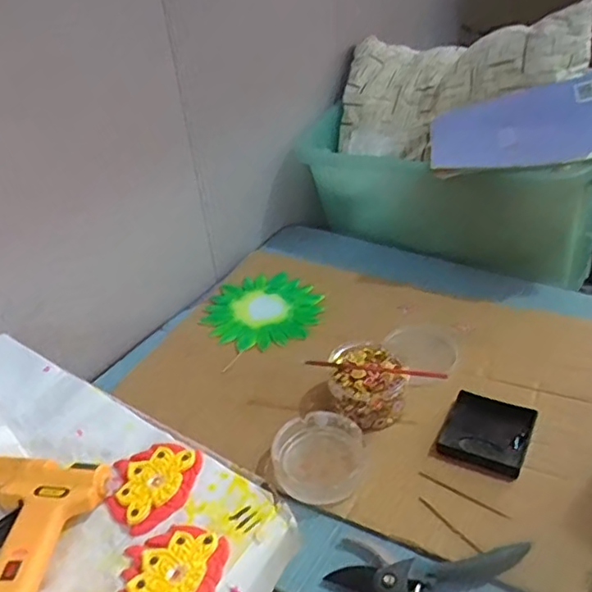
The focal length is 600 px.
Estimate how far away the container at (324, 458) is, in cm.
67.1
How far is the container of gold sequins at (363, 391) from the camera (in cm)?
73.9
